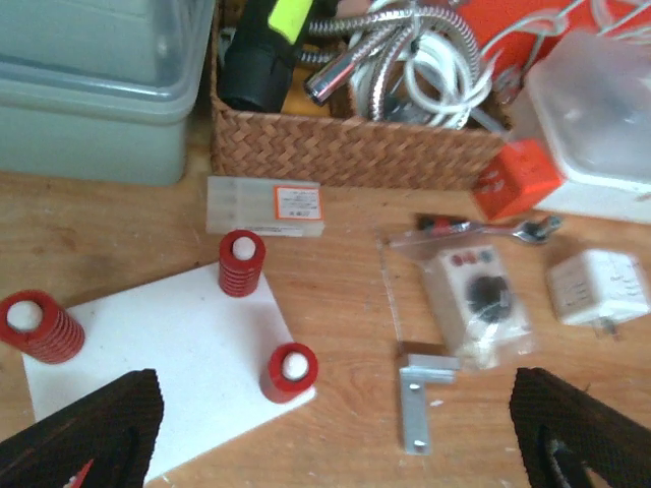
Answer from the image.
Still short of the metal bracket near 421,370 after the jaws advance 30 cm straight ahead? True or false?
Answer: False.
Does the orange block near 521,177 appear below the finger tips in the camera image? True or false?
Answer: False.
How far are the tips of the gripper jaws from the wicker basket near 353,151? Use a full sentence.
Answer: Measured from the fingertips, the wicker basket near 353,151 is 26.3 cm away.
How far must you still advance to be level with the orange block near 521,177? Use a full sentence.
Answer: Measured along the approach axis, the fingertips are short of the orange block near 521,177 by 29.7 cm.
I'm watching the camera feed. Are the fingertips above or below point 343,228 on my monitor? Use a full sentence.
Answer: The fingertips appear below point 343,228 in the frame.
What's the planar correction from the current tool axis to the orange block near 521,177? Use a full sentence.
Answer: In the gripper frame, pointing the fingers straight at the orange block near 521,177 calls for a shift of 17.5 cm to the right and 2.9 cm down.
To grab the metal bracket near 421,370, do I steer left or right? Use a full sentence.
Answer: Aligning the TCP with the metal bracket near 421,370 requires a shift to the right.
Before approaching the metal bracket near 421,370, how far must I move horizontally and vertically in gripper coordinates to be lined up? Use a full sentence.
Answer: The sideways and vertical offset from the gripper's axis to the metal bracket near 421,370 is 6.7 cm to the right and 14.6 cm down.
